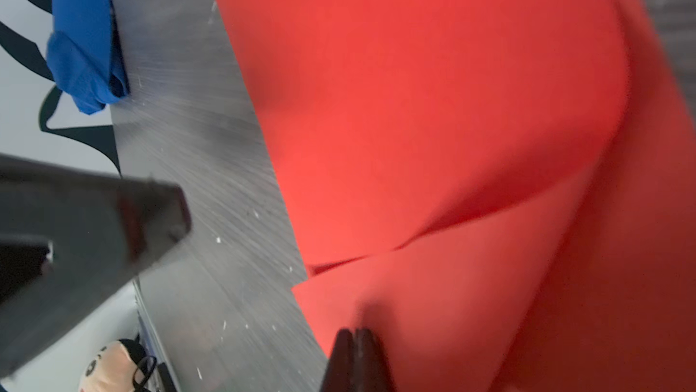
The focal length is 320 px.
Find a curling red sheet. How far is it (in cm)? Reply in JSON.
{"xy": [495, 155], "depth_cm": 5.8}
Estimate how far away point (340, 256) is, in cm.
9.8
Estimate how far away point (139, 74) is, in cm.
27.4
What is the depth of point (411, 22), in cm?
6.5
